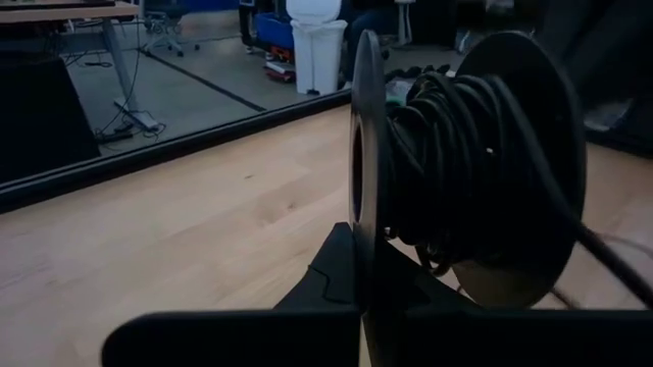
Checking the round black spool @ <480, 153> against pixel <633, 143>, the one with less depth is the round black spool @ <480, 153>.
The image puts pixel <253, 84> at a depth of 123.8 inches.
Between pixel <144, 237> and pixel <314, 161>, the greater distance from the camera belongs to pixel <314, 161>.
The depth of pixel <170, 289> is 9.1 inches.
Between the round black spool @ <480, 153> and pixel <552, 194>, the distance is 0.8 inches.
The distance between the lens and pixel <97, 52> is 81.5 inches.
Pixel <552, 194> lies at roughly 3.4 inches from the camera.
